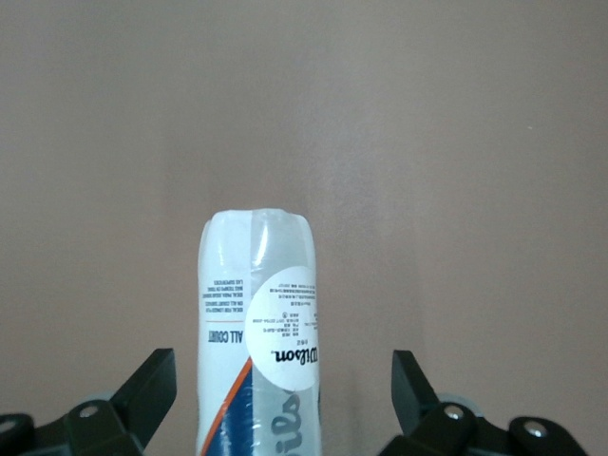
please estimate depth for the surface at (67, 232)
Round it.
11 inches
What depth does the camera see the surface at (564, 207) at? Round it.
11 inches
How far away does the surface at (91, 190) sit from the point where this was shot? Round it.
12 inches
